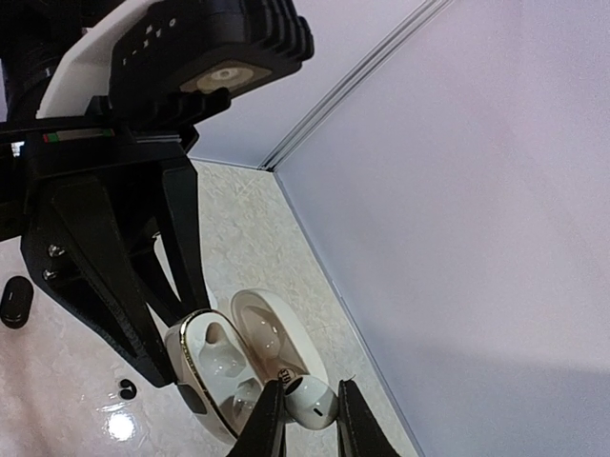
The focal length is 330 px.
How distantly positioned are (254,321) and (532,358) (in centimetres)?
63.6

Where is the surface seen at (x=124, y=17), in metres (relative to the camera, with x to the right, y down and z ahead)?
(-0.048, -0.056, 0.064)

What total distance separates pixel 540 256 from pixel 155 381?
24.71 inches

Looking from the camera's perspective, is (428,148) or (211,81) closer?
(211,81)

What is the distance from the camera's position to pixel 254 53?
6.7 cm

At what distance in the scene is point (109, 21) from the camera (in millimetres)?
66

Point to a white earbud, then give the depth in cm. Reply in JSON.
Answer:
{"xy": [311, 401], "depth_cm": 8.4}

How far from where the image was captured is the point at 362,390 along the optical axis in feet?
1.98

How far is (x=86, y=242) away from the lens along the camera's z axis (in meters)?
0.09

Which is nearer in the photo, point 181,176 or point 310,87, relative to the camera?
point 181,176

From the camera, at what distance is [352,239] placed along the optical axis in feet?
2.46

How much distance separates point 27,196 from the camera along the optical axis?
79 mm

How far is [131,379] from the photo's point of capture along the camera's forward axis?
0.34m

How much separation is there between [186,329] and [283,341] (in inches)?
1.26

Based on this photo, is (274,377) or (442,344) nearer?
(274,377)

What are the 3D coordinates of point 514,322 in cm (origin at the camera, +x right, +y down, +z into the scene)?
(40.1, 18.4, 52.1)

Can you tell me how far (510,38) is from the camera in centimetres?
50.5

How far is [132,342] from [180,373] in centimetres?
2.0
